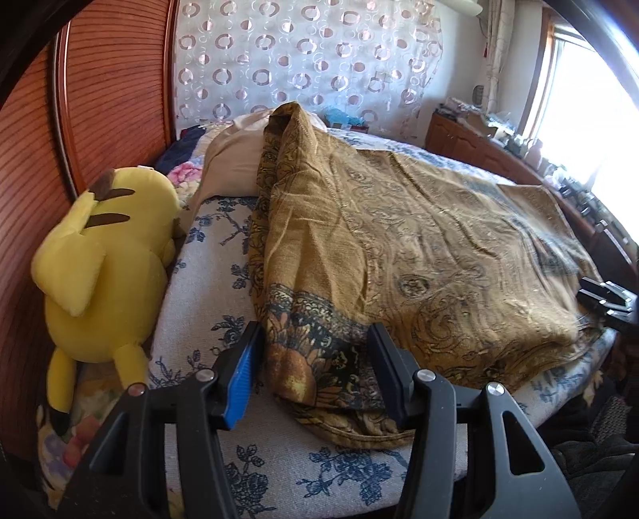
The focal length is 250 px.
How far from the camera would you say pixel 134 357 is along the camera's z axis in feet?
0.774

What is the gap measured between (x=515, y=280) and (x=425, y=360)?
11.7 cm

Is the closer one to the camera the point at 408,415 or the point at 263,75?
the point at 408,415

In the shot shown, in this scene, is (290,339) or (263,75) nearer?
(290,339)

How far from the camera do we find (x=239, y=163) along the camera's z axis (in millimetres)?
215

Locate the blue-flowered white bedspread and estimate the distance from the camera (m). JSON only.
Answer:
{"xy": [208, 280], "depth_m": 0.141}

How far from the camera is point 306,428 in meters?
0.092

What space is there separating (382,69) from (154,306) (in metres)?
2.179

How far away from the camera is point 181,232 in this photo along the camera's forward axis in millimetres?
397

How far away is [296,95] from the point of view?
1.612 m

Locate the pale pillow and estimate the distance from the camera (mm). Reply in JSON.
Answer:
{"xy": [232, 160], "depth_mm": 222}

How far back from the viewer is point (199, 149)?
0.772 meters

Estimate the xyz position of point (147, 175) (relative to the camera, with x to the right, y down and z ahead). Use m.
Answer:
(-0.321, -0.170, 0.357)

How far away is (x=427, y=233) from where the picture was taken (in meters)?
0.177

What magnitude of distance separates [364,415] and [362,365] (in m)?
0.024

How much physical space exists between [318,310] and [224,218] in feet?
0.390

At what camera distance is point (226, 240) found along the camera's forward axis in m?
0.167

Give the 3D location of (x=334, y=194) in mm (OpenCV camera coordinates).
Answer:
(13, -54, 182)

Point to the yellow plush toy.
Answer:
[104, 260]

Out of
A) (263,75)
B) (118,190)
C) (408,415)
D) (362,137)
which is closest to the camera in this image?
(408,415)
